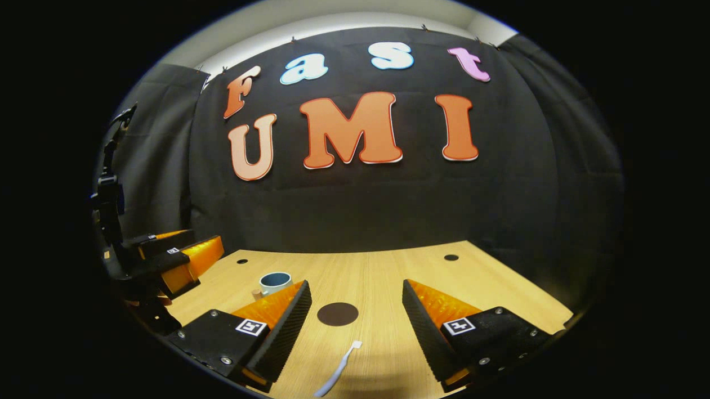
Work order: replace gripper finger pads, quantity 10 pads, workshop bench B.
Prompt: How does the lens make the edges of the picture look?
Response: Curved and dark, like a fisheye

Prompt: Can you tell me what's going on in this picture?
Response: A fisheye view shows a black and orange gripper over a wooden table with a toothbrush and a mug, with another robot arm at the left and colourful letters on a black curtain behind.

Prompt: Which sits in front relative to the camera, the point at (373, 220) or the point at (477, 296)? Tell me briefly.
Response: The point at (477, 296), by the look of it.

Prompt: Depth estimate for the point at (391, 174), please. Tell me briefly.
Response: 57 centimeters.

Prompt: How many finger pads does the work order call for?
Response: 10 pads

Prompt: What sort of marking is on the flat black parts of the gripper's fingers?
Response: Each one has a square black and white marker on it.

